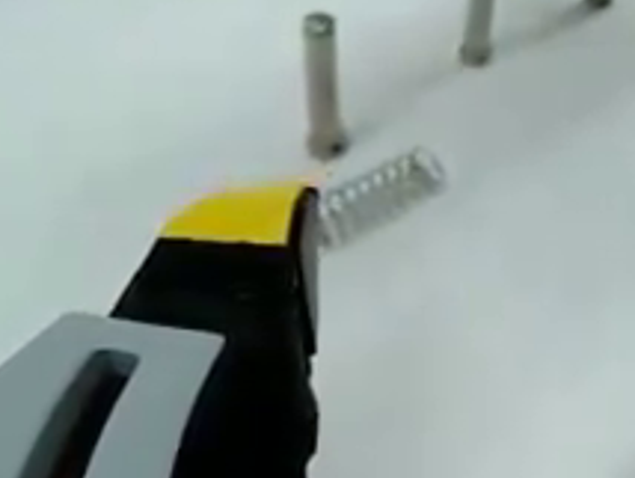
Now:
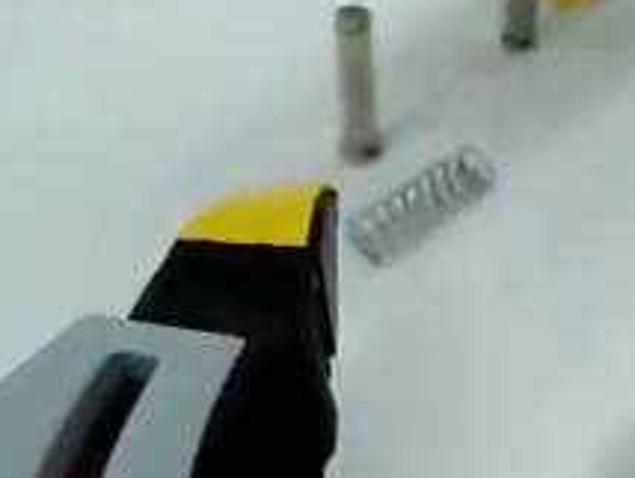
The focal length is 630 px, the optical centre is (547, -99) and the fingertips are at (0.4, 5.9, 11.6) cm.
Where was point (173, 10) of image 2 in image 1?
[168, 16]
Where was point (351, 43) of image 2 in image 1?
[317, 45]
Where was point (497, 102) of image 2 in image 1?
[456, 109]
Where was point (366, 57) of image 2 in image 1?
[331, 60]
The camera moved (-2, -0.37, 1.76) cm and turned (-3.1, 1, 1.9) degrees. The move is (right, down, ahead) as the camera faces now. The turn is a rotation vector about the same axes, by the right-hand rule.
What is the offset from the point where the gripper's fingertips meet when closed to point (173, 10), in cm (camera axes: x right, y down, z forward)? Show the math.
In image 1: (168, 16)
Lens distortion: too large to triangulate
Depth by eye ≈ 26.4 cm
Right of the camera ≈ -18.1 cm
Down from the camera ≈ 5.3 cm
From the fingertips = (right, down, depth) − fingertips = (-18.1, 5.3, 26.4) − (0.4, 5.9, 11.6) = (-18.5, -0.6, 14.8) cm
Between the fingers? no
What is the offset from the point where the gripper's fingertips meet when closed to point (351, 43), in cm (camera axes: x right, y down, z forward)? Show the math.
In image 1: (317, 45)
Lens distortion: too large to triangulate
Depth by eye ≈ 17.9 cm
Right of the camera ≈ -5.9 cm
Down from the camera ≈ 4.2 cm
From the fingertips = (right, down, depth) − fingertips = (-5.9, 4.2, 17.9) − (0.4, 5.9, 11.6) = (-6.3, -1.7, 6.3) cm
Between the fingers? no
